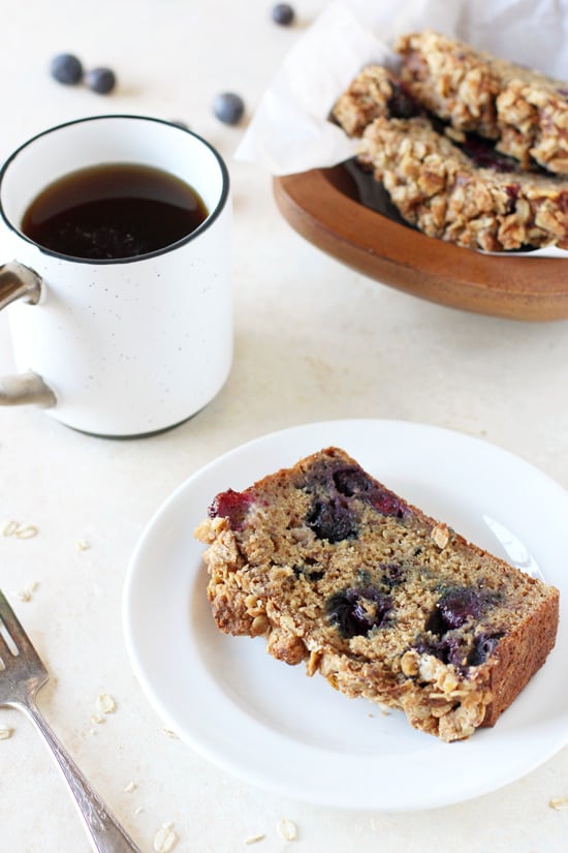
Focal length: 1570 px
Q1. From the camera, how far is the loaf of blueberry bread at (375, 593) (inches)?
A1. about 19.0 inches

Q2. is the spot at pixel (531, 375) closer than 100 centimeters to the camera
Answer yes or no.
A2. yes

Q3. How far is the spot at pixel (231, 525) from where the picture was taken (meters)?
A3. about 0.497 meters

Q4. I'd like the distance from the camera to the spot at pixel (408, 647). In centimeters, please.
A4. about 46.4 centimeters

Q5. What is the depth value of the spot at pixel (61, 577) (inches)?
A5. about 20.6 inches

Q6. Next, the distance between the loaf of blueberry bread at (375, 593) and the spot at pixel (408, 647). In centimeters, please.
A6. about 2.5 centimeters

